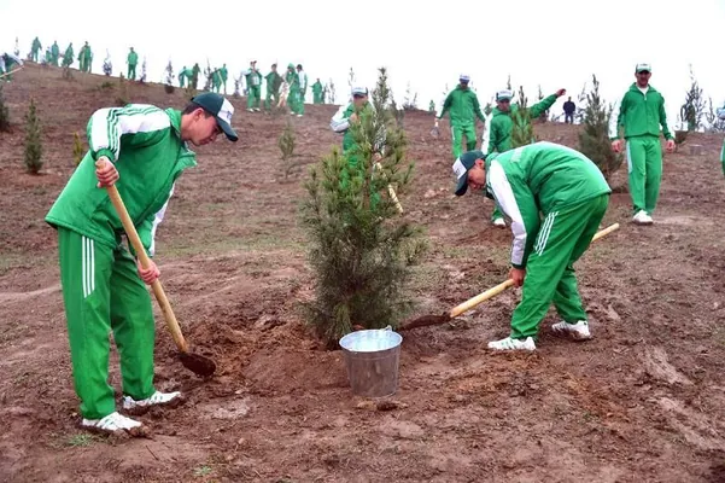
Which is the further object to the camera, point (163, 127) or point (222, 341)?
point (222, 341)

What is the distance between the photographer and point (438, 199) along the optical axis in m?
11.9

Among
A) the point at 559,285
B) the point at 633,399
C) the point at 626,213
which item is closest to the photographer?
the point at 633,399

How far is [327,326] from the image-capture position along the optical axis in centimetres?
483

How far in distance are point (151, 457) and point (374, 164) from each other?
2.29 m

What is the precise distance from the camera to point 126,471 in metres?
3.23

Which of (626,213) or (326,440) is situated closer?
(326,440)

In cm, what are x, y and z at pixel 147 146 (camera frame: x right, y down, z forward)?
(-117, -51, 370)

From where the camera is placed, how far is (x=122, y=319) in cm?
395

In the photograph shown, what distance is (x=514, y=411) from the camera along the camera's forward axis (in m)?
3.86

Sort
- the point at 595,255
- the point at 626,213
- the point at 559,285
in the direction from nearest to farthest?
the point at 559,285, the point at 595,255, the point at 626,213

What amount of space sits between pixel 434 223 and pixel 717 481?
751 centimetres

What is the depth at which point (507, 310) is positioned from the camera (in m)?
5.72

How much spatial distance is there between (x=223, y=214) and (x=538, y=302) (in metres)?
8.49

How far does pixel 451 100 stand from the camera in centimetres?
1173

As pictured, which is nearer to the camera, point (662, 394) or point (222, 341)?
point (662, 394)

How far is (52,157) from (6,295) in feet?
32.7

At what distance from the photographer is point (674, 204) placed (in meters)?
10.6

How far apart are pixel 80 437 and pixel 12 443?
0.36 m

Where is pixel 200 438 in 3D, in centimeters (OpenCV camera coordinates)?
(-88, 107, 371)

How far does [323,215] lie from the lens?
15.3 ft

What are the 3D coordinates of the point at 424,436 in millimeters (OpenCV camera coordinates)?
(325, 1028, 3592)

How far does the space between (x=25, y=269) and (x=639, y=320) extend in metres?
7.27
